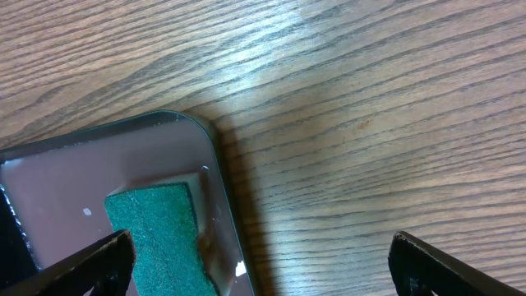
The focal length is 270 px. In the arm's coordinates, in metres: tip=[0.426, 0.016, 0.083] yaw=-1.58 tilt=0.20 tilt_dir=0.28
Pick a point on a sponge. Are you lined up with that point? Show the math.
Sponge: pixel (150, 210)
Where the gripper would land: (268, 167)
Gap right in the image: about -0.069 m
Gap up in the image: about -0.020 m
Image right, in the arm's axes = (cos(yaw), sin(yaw)) = (cos(-1.58), sin(-1.58)) = (-0.009, -1.000)
Image up, in the arm's axes = (-sin(yaw), cos(yaw)) = (1.000, -0.009)
Move = gap right * image right + gap up * image up = -0.069 * (-0.009, -1.000) + (-0.020) * (1.000, -0.009) = (-0.019, 0.069) m
Goal = tip + move = (0.426, 0.016) + (-0.019, 0.069) = (0.407, 0.085) m
Distance to move = sqrt((-0.019)^2 + 0.069^2) = 0.072 m
Lined up (within 0.02 m)? 0.072 >= 0.02, so no
